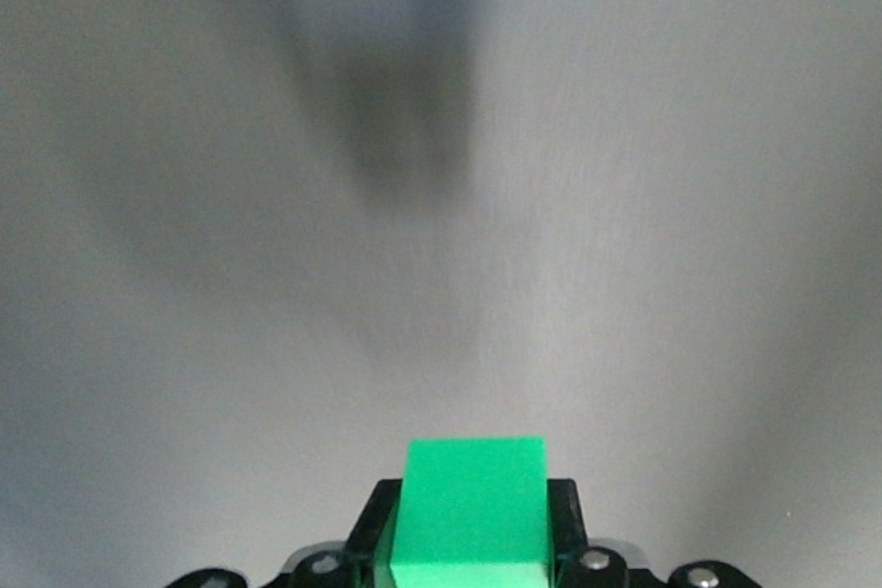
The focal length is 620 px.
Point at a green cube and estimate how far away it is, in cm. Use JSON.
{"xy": [470, 560], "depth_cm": 13.1}
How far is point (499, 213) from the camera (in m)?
0.214
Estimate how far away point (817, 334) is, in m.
0.263
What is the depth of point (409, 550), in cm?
13.3
